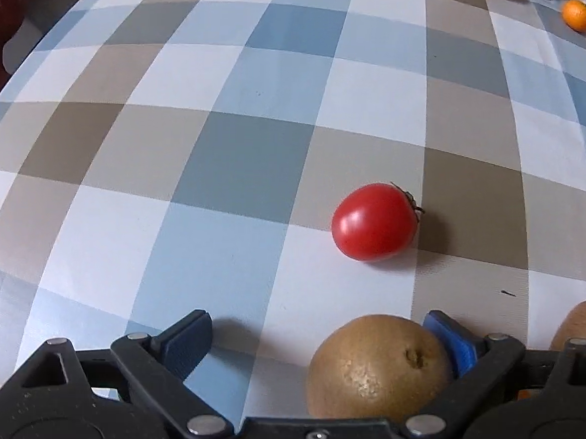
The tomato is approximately 4.0 centimetres in width.
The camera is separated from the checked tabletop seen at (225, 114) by 21.0 centimetres.
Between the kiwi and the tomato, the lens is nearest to the kiwi.
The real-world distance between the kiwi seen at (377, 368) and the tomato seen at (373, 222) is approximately 6.4 centimetres.
